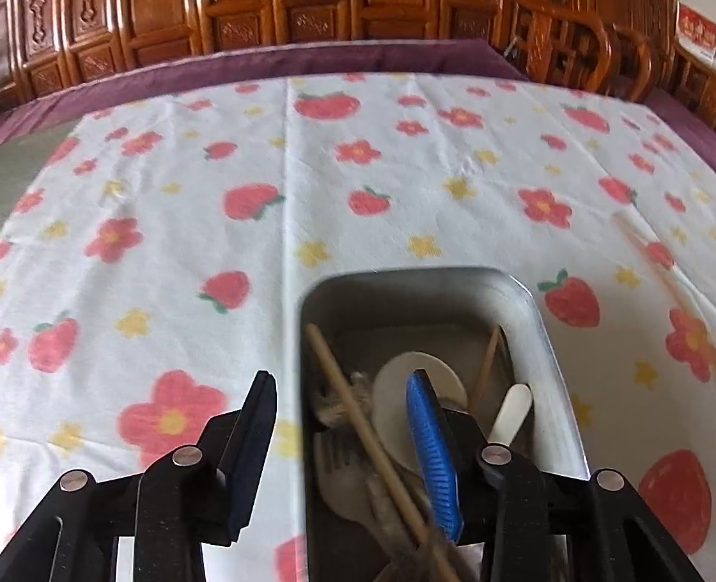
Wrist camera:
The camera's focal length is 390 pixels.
How do the point at (15, 277) and the point at (429, 432) compare, which is closer to the camera?

The point at (429, 432) is closer.

Find the depth of the point at (156, 169). Answer in centimeters.

The depth is 35.4 cm.

What distance separates the point at (639, 260) from the camera, in centimeters?

28.9 cm from the camera.

Is the point at (316, 256) less than 50 cm away from where the picture was taken? (yes/no)

Yes.

What is the Euclidean distance between the point at (148, 419) and the point at (316, 256), in centimeters?

15.9 cm

What's the distance to the point at (148, 419) from the camera position, in centimeters?

Approximately 19.8 cm.

Camera-to-point at (117, 43) range, in centimeters?

86.3 cm from the camera.

